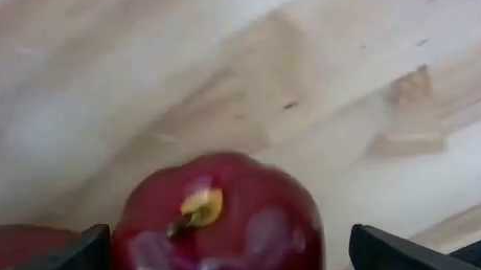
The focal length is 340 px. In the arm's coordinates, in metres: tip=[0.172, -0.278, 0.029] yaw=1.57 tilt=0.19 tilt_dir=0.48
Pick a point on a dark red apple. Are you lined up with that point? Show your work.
Dark red apple: at (220, 253)
Spot straight below the gripper: (232, 238)
Error right in the image ≈ -0.007 m
Error up in the image ≈ 0.009 m (measured in the arm's xy plane; from this camera angle, the point appears below the landing spot)
Image right, in the arm's axes = (cos(yaw), sin(yaw)) = (cos(1.57), sin(1.57)) = (0.001, 1.000)
Image up, in the arm's axes = (-sin(yaw), cos(yaw)) = (-1.000, 0.001)
Move = error right × image right + error up × image up = -0.007 × (0.001, 1.000) + 0.009 × (-1.000, 0.001) = (-0.009, -0.007) m
New position = tip + move = (0.172, -0.278) + (-0.009, -0.007) = (0.163, -0.285) m
Distance to move = √((-0.009)² + (-0.007)²) = 0.011 m
Lined up (within 0.02 m)? 0.011 < 0.02, so yes
